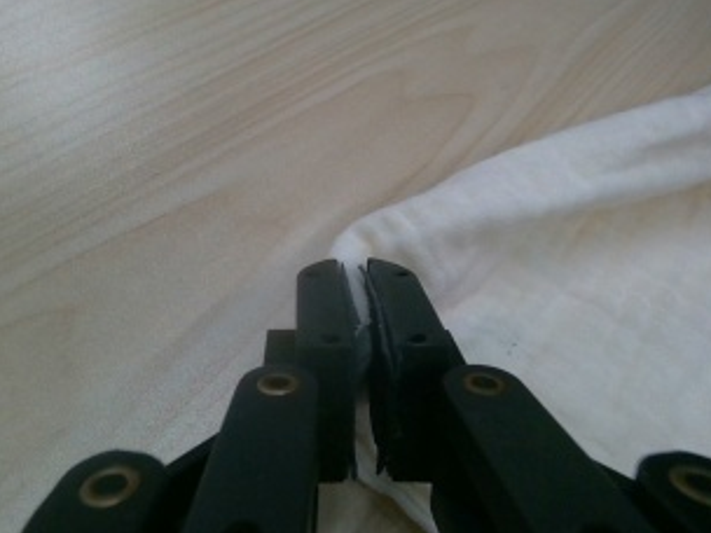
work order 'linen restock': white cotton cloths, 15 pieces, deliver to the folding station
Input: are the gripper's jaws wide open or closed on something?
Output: they're closed, pinching the edge of the white fabric.
Input: What is the distance between the camera and the point at column 475, row 274? Answer in cm.
Output: 11.7
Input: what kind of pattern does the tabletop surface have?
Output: light wood grain
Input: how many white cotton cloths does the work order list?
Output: the work order lists 15 pieces.
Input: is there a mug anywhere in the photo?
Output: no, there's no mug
Input: Find the depth of the cloth at column 627, row 281. Answer in cm.
Output: 13.0
